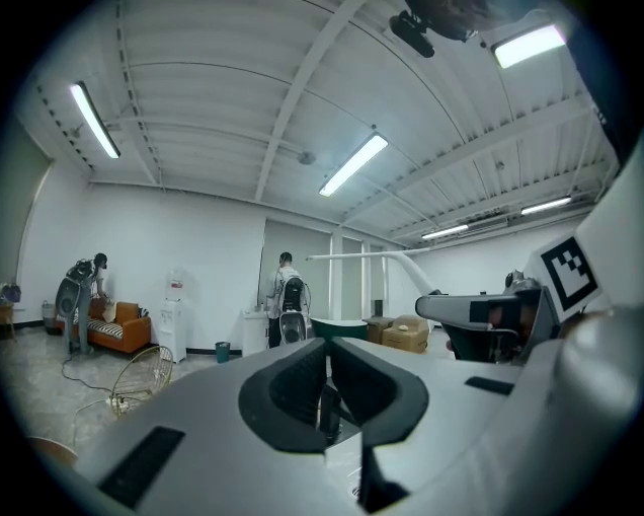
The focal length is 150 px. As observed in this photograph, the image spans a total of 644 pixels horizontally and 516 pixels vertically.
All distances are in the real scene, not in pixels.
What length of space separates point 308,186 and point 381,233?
7.944ft

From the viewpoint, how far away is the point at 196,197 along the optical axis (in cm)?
217.9

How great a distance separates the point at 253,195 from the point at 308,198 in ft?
3.303

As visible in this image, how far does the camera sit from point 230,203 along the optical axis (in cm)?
247.7

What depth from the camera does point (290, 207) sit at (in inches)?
110.73

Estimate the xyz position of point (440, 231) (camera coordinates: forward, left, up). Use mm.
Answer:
(2947, -2719, 610)

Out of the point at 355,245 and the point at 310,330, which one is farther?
the point at 355,245

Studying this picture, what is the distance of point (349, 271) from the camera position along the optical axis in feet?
11.907

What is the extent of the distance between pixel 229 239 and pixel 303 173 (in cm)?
163.8

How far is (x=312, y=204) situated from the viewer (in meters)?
2.997

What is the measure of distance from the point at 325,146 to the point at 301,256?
2.052 metres

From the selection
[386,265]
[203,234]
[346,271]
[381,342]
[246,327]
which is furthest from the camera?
[386,265]

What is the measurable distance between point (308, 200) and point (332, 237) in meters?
1.062

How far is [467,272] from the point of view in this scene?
3283 millimetres

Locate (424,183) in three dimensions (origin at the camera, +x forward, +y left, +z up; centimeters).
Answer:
(206.4, -166.5, 121.0)

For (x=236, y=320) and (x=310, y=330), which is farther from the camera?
(x=310, y=330)

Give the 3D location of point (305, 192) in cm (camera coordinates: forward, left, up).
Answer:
(259.9, 30.0, 117.7)

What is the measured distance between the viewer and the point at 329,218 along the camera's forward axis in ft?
10.555

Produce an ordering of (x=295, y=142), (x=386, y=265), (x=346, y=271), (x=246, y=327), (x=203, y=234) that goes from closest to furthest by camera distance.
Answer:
(x=295, y=142) → (x=246, y=327) → (x=203, y=234) → (x=346, y=271) → (x=386, y=265)

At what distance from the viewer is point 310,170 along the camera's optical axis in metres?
2.059

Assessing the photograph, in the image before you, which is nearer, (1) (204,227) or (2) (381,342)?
(1) (204,227)

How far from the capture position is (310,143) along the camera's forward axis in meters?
1.578

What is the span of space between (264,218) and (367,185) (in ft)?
6.345
